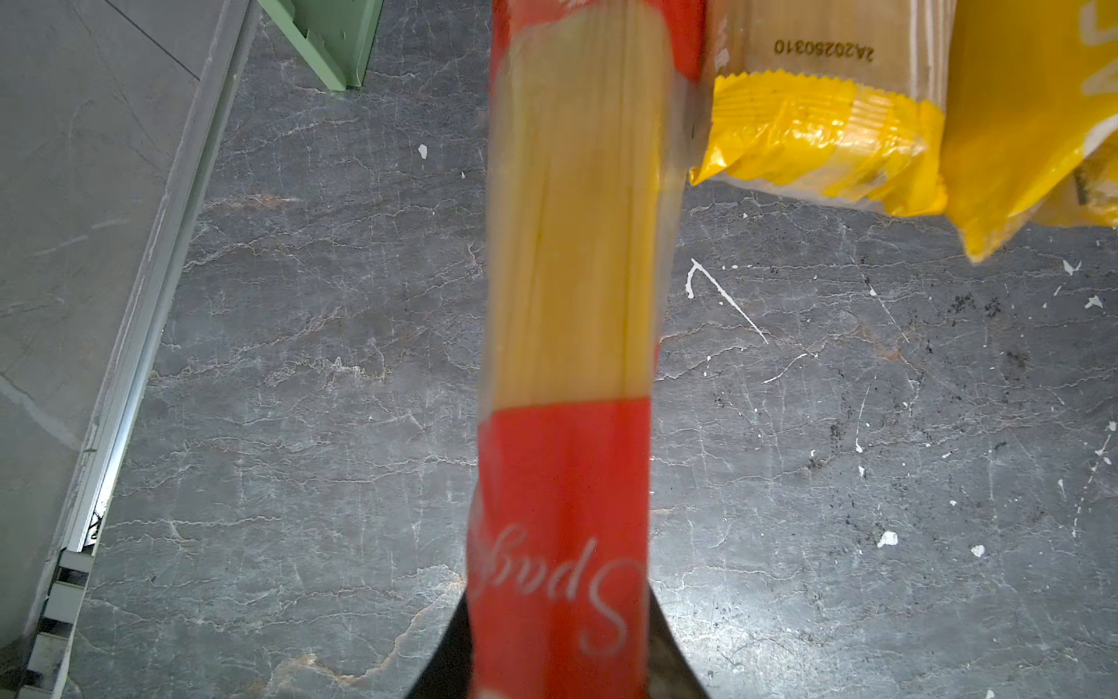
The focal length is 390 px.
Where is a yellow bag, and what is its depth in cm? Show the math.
Position in the image: (828, 74)
Opposite edges: (713, 98), (942, 108)
Span in the image = √((942 - 713)² + (108 - 98)²) = 229 px
Actual span ≈ 6.3 cm
Depth = focal length · actual span / span in the image = 390 · 6.3 / 229 = 10.7 cm
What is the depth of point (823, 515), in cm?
23.5
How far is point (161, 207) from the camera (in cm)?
31.9
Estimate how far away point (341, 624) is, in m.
0.235
